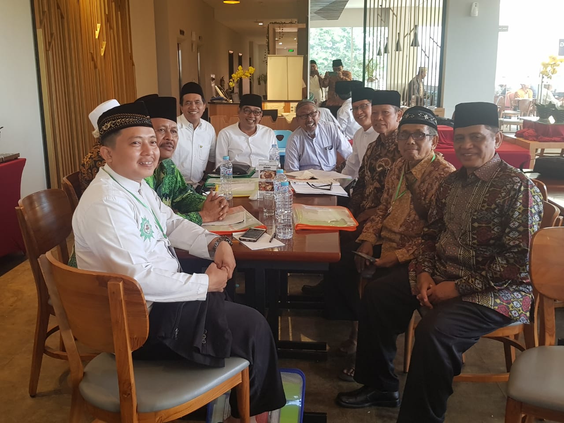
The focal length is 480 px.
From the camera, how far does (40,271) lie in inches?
76.7

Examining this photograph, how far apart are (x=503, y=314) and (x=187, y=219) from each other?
130cm

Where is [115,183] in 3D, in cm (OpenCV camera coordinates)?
(-53, -9, 152)

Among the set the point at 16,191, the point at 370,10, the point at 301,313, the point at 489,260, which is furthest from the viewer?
the point at 370,10

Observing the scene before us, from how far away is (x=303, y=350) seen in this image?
246cm

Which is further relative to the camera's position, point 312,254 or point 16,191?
point 16,191

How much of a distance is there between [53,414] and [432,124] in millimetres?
2059

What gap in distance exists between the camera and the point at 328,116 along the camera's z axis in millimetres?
4570

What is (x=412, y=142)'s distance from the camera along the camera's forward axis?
7.18ft

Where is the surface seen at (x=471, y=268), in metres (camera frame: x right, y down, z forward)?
(0.72, 0.21, 1.83)

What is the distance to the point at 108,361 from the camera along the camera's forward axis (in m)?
1.48

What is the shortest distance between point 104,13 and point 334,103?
10.6ft

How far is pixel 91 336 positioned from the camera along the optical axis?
4.13ft

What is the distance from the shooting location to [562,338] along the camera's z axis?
249 centimetres

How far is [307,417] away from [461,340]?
0.68 m

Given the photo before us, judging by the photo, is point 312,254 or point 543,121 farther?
point 543,121

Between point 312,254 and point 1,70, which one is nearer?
point 312,254

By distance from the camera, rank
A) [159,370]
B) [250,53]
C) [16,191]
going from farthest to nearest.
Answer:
[250,53]
[16,191]
[159,370]

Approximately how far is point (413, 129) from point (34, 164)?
3851mm

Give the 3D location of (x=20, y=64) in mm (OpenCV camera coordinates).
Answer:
(-2356, -1324, 4348)

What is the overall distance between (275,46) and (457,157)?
7.50m

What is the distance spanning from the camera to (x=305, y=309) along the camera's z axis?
2941mm

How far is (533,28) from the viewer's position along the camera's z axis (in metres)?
12.3
